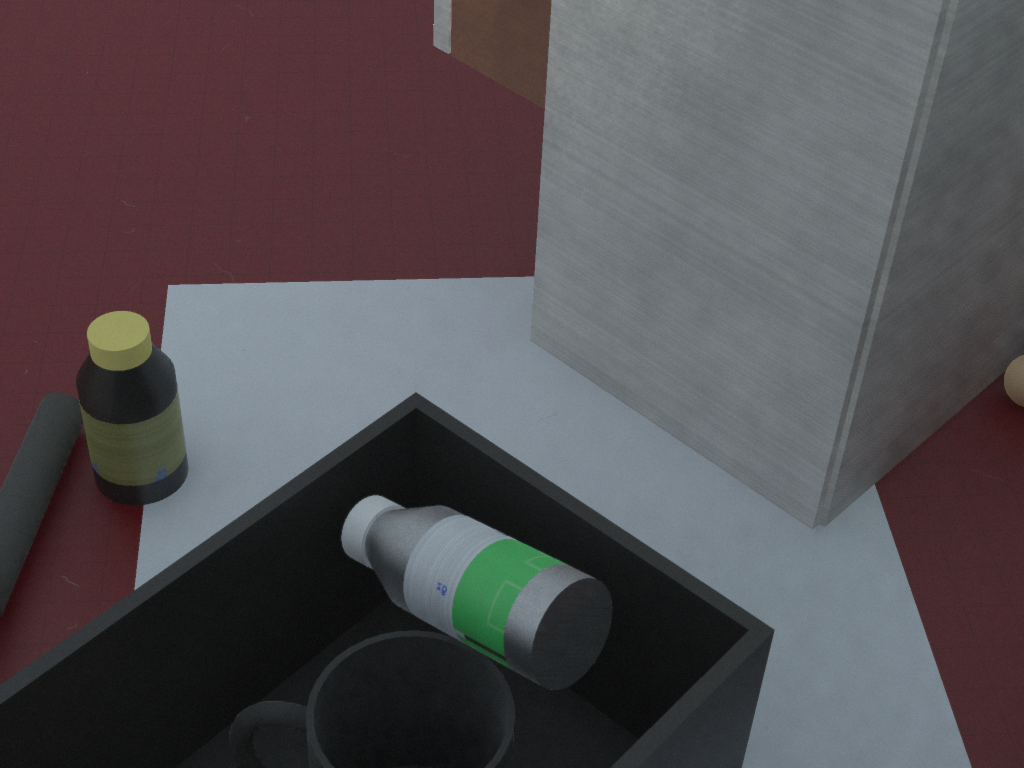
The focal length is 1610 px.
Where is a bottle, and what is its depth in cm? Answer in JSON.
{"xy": [131, 412], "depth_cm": 79.8}
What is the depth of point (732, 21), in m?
0.721
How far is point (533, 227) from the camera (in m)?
1.033
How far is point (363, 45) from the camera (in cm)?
118.6
